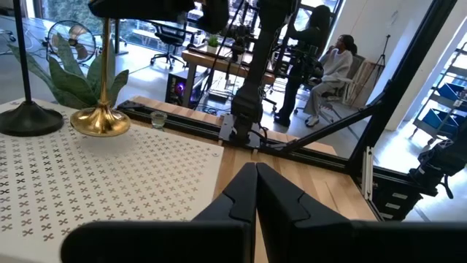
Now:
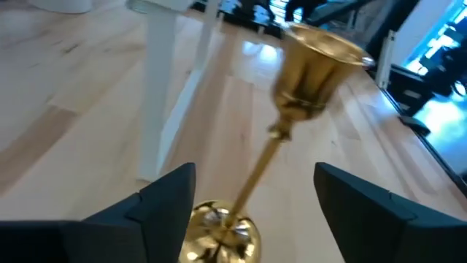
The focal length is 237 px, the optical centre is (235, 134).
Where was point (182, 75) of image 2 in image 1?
hidden
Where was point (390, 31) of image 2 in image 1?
[368, 147]
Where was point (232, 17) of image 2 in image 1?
[229, 143]
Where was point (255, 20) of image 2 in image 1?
[249, 143]
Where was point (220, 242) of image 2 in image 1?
out of view
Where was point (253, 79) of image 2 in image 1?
hidden
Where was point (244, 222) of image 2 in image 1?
out of view
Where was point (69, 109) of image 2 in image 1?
out of view
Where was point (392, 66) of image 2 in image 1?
[375, 172]
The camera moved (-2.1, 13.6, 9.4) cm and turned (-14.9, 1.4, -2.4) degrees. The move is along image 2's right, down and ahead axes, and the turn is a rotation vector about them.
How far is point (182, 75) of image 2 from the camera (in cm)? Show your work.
Same point in image 1: hidden, so can't triangulate
Estimated depth ≈ 34.7 cm
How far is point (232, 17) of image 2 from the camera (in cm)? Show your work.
Same point in image 1: (229, 143)
Lens distortion: small
Without the rotation = (229, 143) rotated by (14.9, -1.4, 2.4) degrees = (224, 80)
Disparity in y = 80 - 17 = 63 px
Pixels from centre = 80 - 134 = -54 px
Depth = (focal length * move down - pixels from centre * move ahead) / disparity = (237 * 13.6 - (-54) * 9.4) / 63 = (3223.2 - (-507.6)) / 63 = 3730.8 / 63 = 59.2 cm
